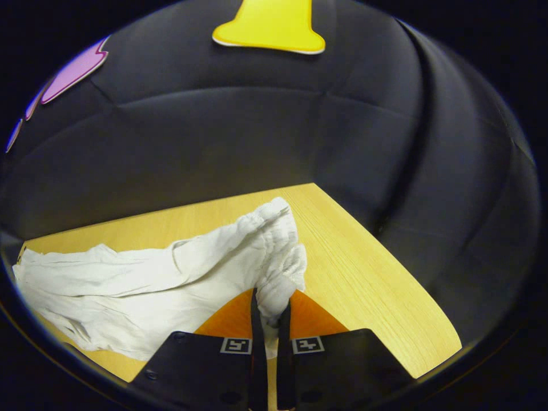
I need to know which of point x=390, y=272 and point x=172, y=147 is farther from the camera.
point x=172, y=147
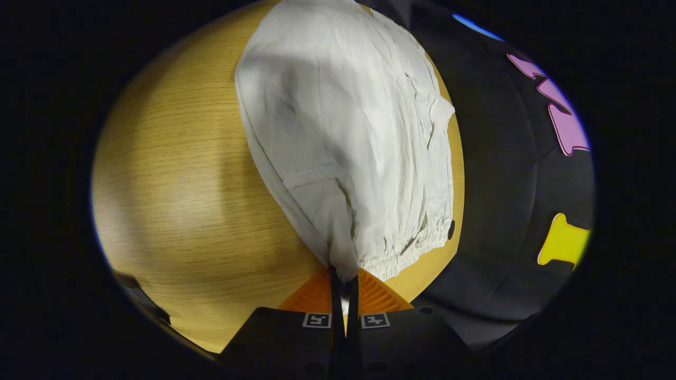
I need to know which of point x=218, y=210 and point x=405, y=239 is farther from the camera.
point x=405, y=239
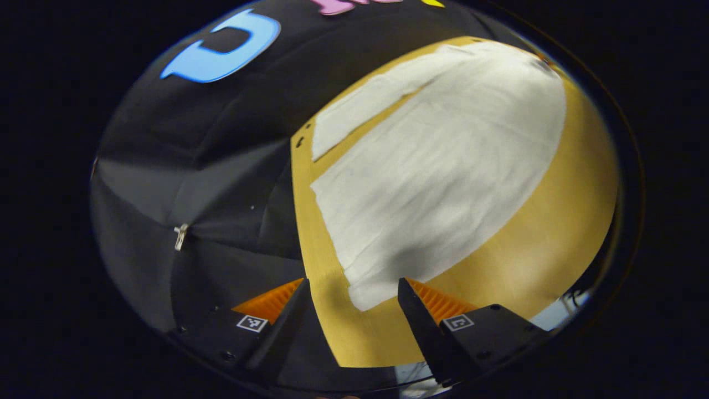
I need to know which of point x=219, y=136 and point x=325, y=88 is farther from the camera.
point x=325, y=88
